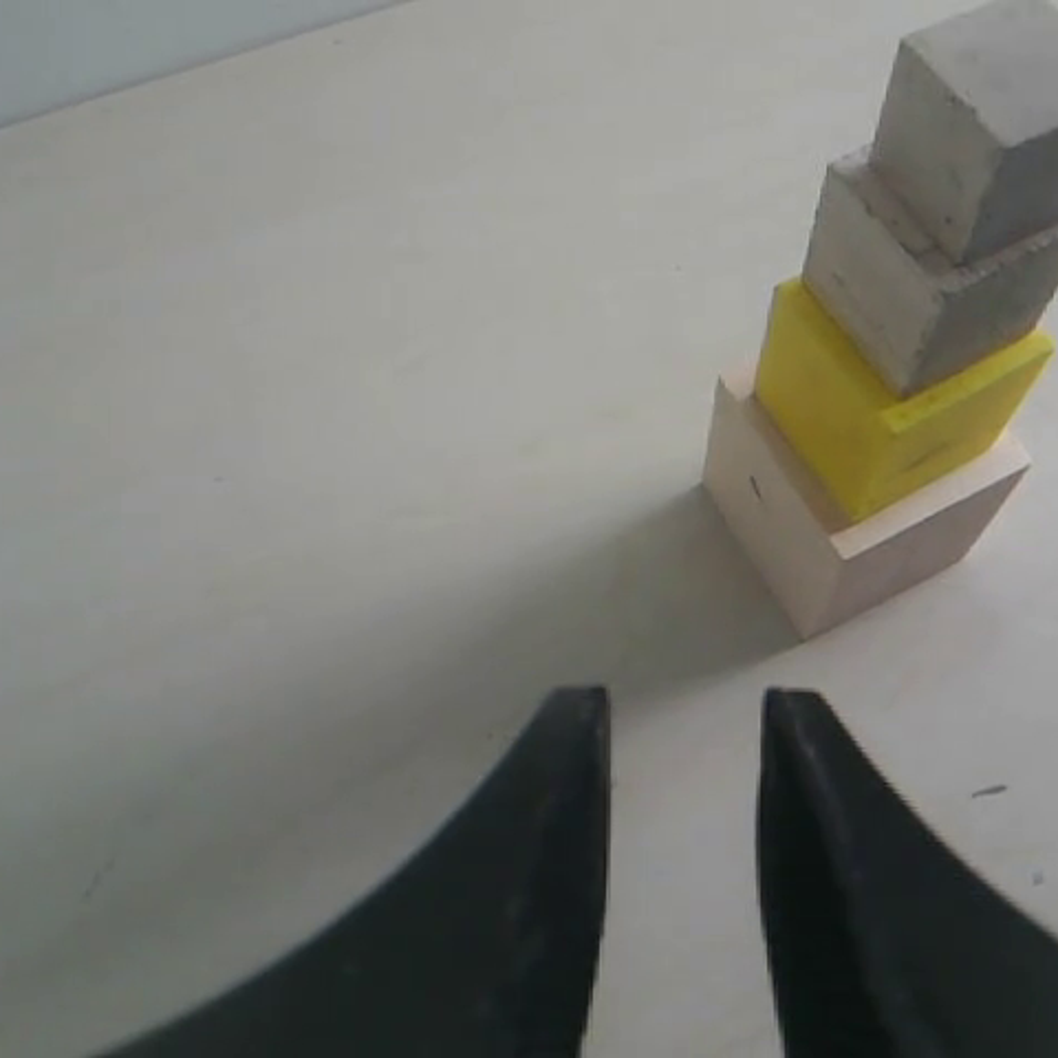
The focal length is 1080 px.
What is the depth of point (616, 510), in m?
0.443
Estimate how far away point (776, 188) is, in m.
0.536
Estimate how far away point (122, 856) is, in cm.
36.9
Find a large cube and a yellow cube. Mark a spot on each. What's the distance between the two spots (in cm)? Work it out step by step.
Large cube: at (1006, 111), depth ≈ 23.8 cm
Yellow cube: at (873, 446), depth ≈ 31.5 cm
Difference in the image plane ≈ 7.2 cm
Depth difference = 31.5 − 23.8 = 7.7 cm
Total distance = √(difference in the image plane² + depth difference²) = √(7.2² + 7.7²) = 10.5 cm
